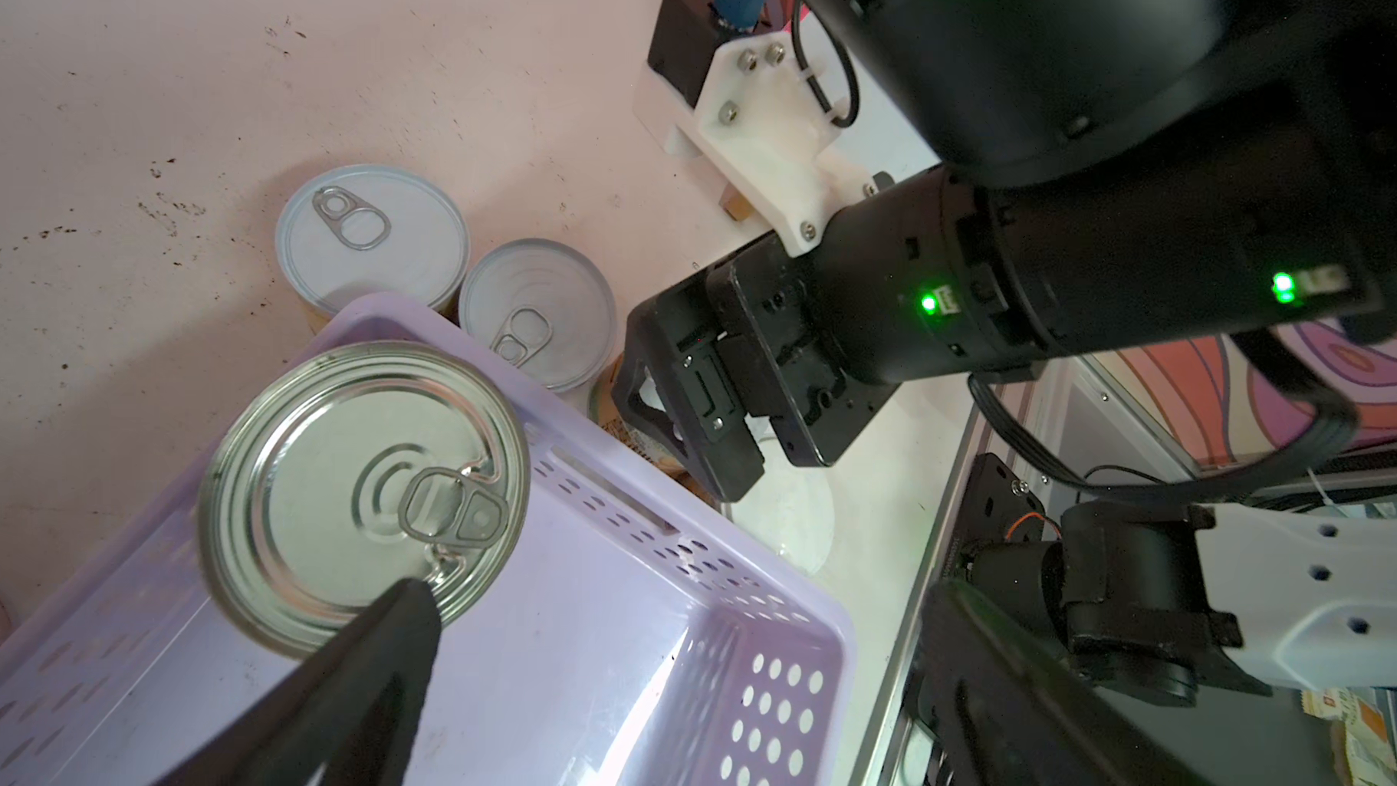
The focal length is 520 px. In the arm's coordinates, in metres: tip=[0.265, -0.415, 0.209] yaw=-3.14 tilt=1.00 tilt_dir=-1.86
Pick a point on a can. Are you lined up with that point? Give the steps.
Can: at (366, 478)
Going straight down, the gripper lands at: (519, 600)
Gap right in the picture: about -0.065 m
Gap up in the picture: about 0.031 m
Picture right, in the arm's axes = (cos(yaw), sin(yaw)) = (cos(-3.14), sin(-3.14)) = (-1.000, -0.002)
Picture up, in the arm's axes = (-sin(yaw), cos(yaw)) = (0.002, -1.000)
Move = gap right * picture right + gap up * picture up = -0.065 * (-1.000, -0.002) + 0.031 * (0.002, -1.000) = (0.065, -0.031) m
New position = tip + move = (0.265, -0.415) + (0.065, -0.031) = (0.330, -0.446) m
Length of the move = sqrt(0.065^2 + (-0.031)^2) = 0.072 m
Lined up (within 0.02 m)? 0.072 >= 0.02, so no
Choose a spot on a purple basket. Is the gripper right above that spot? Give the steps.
Purple basket: at (647, 657)
Going straight down, the gripper lands at: (519, 600)
Gap right in the picture: about 0.068 m
Gap up in the picture: about -0.025 m
Picture right, in the arm's axes = (cos(yaw), sin(yaw)) = (cos(-3.14), sin(-3.14)) = (-1.000, -0.002)
Picture up, in the arm's axes = (-sin(yaw), cos(yaw)) = (0.002, -1.000)
Move = gap right * picture right + gap up * picture up = 0.068 * (-1.000, -0.002) + (-0.025) * (0.002, -1.000) = (-0.068, 0.025) m
New position = tip + move = (0.265, -0.415) + (-0.068, 0.025) = (0.197, -0.390) m
Length of the move = sqrt((-0.068)^2 + 0.025^2) = 0.072 m
Lined up (within 0.02 m)? 0.072 >= 0.02, so no
